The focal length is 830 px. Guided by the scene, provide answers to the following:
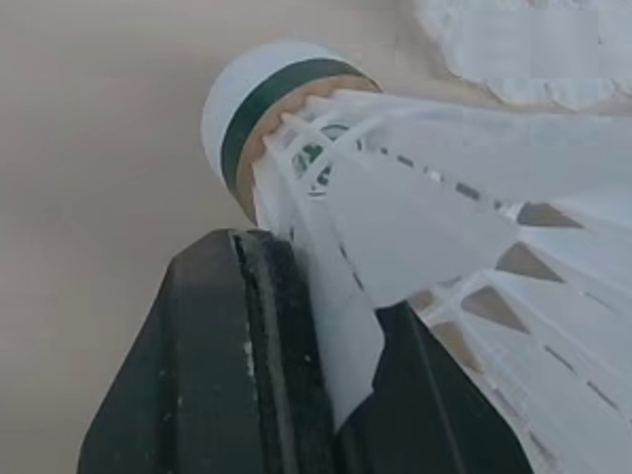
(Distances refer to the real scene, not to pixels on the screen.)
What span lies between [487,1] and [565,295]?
0.086m

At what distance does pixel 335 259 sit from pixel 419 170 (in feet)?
0.070

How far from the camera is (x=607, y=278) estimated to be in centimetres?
11.6

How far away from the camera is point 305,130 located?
10.6 centimetres

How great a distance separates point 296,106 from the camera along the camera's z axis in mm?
111

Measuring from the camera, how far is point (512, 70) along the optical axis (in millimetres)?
177

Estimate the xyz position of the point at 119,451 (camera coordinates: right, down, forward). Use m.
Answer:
(-0.015, 0.017, 0.064)

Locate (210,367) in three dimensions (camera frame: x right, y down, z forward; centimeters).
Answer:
(-0.8, 1.0, 6.6)

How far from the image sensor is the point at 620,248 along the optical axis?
0.116 metres

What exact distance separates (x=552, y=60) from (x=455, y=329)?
0.272 feet

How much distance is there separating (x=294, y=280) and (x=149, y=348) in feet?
0.054

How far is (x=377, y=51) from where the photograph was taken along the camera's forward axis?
0.181 m

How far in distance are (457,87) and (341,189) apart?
0.090 m

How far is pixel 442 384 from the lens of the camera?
0.070 meters

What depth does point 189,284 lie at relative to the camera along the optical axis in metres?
0.077

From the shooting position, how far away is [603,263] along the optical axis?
0.116 metres

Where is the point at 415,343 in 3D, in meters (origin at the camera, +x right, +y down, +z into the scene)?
(0.008, 0.009, 0.073)
